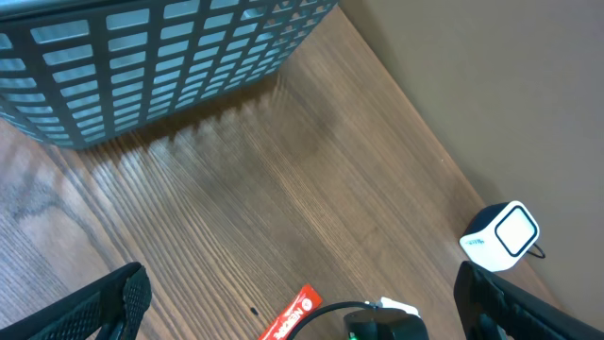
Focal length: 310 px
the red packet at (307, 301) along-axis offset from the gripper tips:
225 mm
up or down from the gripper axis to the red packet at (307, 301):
down
